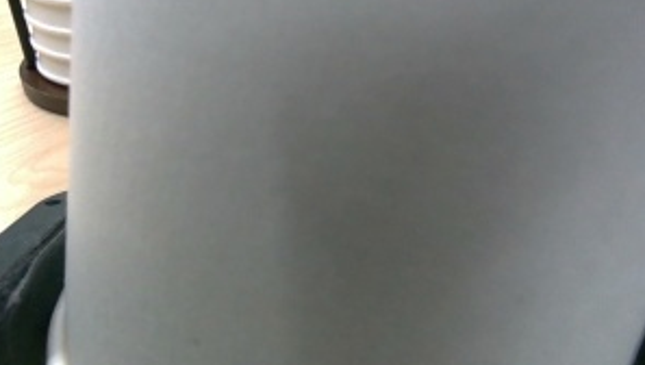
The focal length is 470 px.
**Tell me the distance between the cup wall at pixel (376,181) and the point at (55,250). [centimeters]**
They're about 5.3 centimeters apart.

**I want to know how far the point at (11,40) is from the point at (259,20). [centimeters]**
About 37.4 centimeters, straight-line.

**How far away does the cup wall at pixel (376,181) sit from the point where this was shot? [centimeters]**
It's about 4.9 centimeters away.

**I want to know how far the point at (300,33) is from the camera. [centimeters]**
About 4.5 centimeters from the camera.

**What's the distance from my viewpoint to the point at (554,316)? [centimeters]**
It's roughly 5.8 centimeters from the lens.

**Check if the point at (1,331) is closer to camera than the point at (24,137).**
Yep.

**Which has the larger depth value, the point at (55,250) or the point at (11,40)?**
Farther: the point at (11,40)

